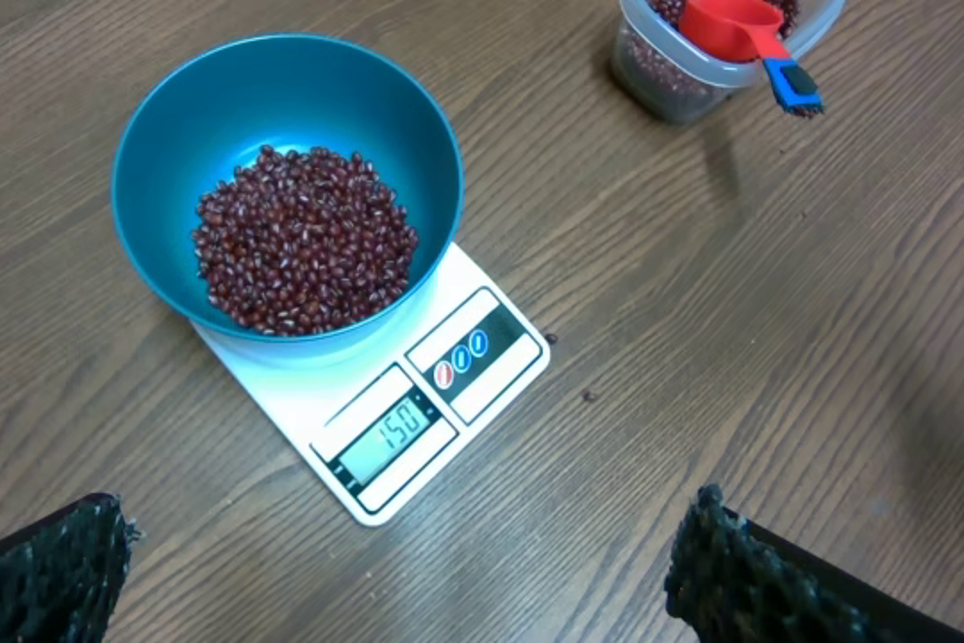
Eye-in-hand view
Projected onto the approach axis, the distance from the fingertips to the scale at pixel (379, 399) comes to 206 mm.
In image space, the end effector points at the blue bowl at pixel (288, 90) after moving up.
The gripper-frame move from the fingertips to the red scoop is 211 mm to the right, 81 mm up and 354 mm forward.
Measured left/right from the fingertips, the blue bowl sits 69 mm to the left.
The axial distance from the jaws to the blue bowl is 280 mm.
